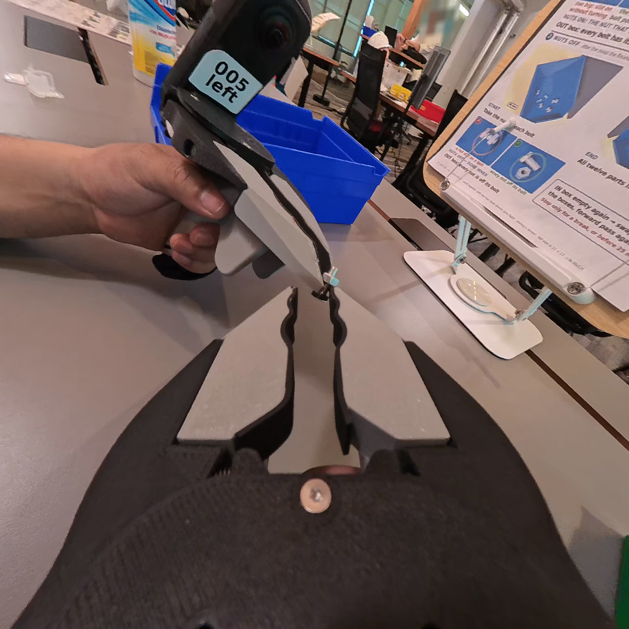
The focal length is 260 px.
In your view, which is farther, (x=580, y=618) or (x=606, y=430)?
(x=606, y=430)

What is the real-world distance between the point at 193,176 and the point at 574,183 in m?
0.361

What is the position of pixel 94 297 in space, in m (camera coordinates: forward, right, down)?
(0.218, -0.181, -0.014)

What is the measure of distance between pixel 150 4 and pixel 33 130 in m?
0.383

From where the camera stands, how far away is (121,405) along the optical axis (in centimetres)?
17.5

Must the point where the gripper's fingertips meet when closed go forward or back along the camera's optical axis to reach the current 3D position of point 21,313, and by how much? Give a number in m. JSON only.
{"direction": "forward", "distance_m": 0.038}

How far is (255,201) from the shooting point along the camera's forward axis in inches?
5.43

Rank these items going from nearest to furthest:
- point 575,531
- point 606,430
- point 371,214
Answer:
point 575,531, point 606,430, point 371,214

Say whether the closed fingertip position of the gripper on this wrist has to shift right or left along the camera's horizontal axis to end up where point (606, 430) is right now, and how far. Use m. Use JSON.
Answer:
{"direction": "right", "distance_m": 0.371}

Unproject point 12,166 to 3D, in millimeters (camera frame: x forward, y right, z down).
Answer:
(167, -191, -94)

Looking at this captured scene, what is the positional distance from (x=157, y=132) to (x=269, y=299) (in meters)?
0.283

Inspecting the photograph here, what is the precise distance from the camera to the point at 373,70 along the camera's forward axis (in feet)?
7.353

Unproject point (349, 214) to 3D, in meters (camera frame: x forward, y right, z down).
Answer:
(0.443, 0.059, -0.168)

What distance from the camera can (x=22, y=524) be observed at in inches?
5.05

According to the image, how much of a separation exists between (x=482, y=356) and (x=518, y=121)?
0.931 feet

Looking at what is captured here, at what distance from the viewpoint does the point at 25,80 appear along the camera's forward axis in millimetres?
395

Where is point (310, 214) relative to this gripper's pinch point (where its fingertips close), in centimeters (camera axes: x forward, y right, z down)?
(3.4, -0.3, -5.6)

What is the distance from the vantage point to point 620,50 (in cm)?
25.3

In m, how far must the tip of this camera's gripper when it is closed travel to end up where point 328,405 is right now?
0.118

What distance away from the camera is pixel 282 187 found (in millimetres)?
183

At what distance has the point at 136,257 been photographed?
0.847 ft

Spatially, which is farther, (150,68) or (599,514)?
(150,68)

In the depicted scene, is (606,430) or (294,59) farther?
(294,59)

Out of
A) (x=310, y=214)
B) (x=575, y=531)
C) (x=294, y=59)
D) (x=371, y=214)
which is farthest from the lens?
(x=294, y=59)

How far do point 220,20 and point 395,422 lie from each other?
0.224m

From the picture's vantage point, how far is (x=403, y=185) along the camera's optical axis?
102.87 inches

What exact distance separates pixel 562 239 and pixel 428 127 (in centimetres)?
248.2
